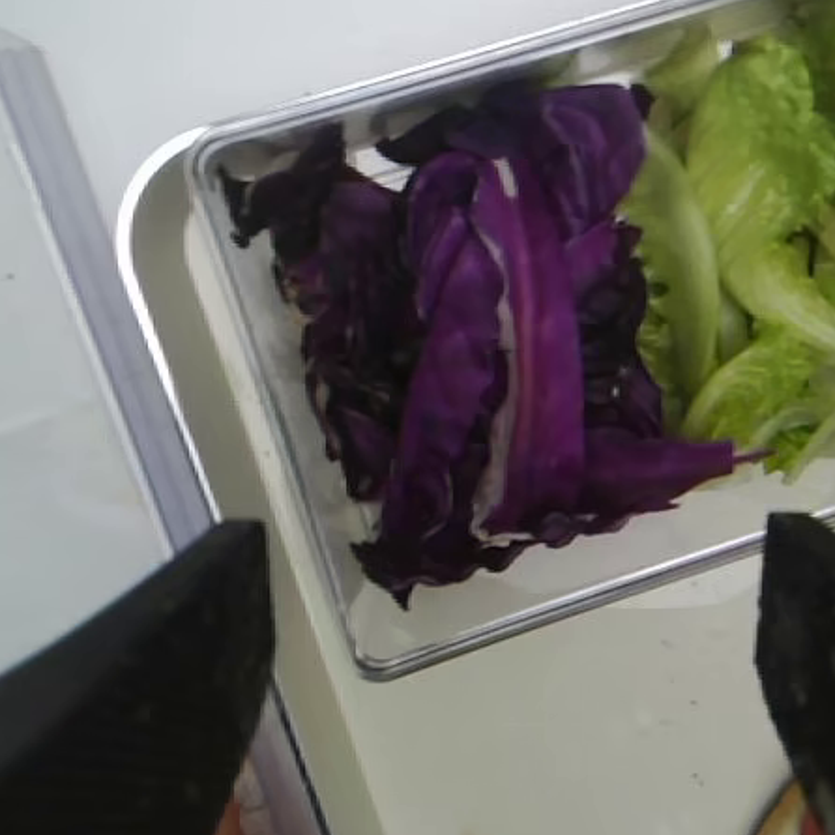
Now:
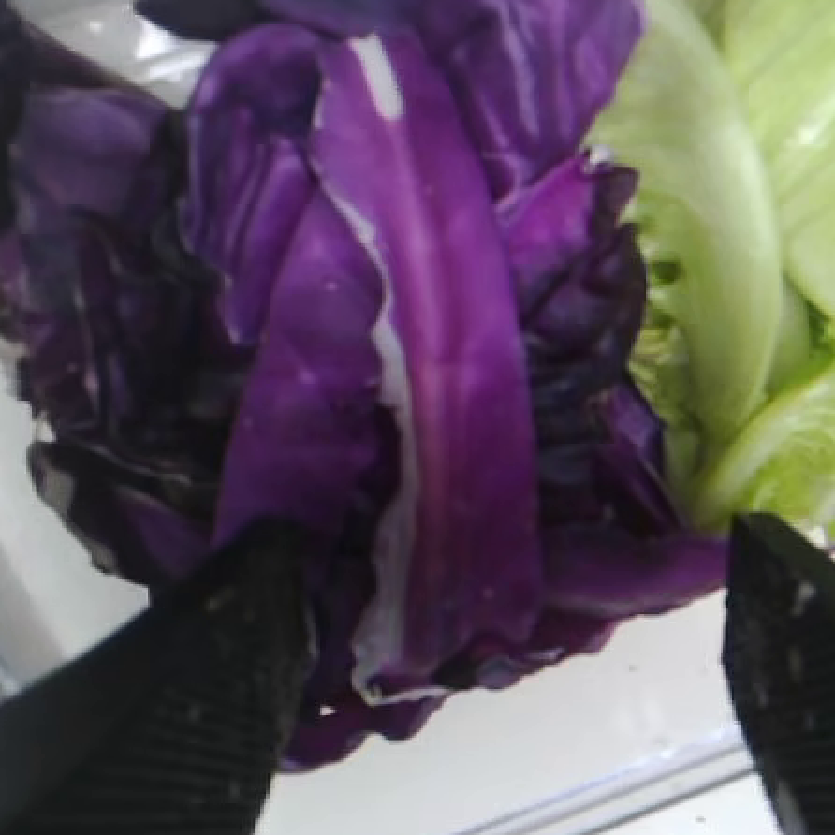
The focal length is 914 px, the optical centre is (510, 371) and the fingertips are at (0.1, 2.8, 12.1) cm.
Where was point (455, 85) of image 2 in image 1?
[544, 183]
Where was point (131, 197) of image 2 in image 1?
[376, 236]
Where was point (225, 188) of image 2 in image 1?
[423, 233]
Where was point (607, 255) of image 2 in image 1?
[623, 271]
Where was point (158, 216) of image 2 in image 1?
[388, 248]
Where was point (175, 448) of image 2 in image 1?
[383, 378]
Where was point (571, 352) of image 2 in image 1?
[603, 325]
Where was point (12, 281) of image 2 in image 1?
[310, 282]
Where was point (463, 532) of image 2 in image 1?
[541, 420]
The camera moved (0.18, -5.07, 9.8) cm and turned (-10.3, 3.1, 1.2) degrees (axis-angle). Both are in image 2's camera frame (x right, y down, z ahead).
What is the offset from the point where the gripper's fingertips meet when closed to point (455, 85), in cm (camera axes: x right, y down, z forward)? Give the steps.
Match in image 1: (544, 183)
Lens distortion: small
With the camera's turn undone = (544, 183) rotated by (10.3, -3.1, -1.2) degrees = (489, 3)
Disparity in y = 3 − 85 = -82 px
Pixels from centre = 3 − 371 = -368 px
Depth = (focal length × move down − pixels from centre × move ahead) ÷ disparity = (914 × (-5.07) − (-368) × 9.8) ÷ (-82) = (-4633.98 − (-3606.4)) ÷ (-82) = -1027.58 ÷ (-82) = 12.5 cm
Right of the camera = (x − centre x) × depth ÷ focal length = (455 − 510) × 12.5 ÷ 914 = -0.8 cm
Down from the camera = (y − centre y) × depth ÷ focal length = (85 − 371) × 12.5 ÷ 914 = -3.9 cm
From the fingertips = (right, down, depth) − fingertips = (-0.8, -3.9, 12.5) − (0.1, 2.8, 12.1) = (-0.9, -6.7, 0.4) cm
If I closed now, would that point be between the fingertips? no
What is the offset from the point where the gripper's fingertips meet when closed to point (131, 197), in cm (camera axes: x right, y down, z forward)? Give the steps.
Match in image 1: (376, 236)
Lens distortion: small
With the camera's turn undone = (376, 236) rotated by (10.3, -3.1, -1.2) degrees = (313, 63)
Disparity in x = 313 − 131 = 182 px
Pixels from centre = 313 − 510 = -197 px
Depth = (focal length × move right − pixels from centre × move ahead) ÷ disparity = (914 × 0.18 − (-197) × 9.8) ÷ 182 = (164.52 − (-1930.6)) ÷ 182 = 2095.12 ÷ 182 = 11.5 cm
Right of the camera = (x − centre x) × depth ÷ focal length = (131 − 510) × 11.5 ÷ 914 = -4.8 cm
Down from the camera = (y − centre y) × depth ÷ focal length = (197 − 371) × 11.5 ÷ 914 = -2.2 cm
From the fingertips = (right, down, depth) − fingertips = (-4.8, -2.2, 11.5) − (0.1, 2.8, 12.1) = (-4.9, -5.0, -0.6) cm
If I closed now, would that point be between the fingertips? no
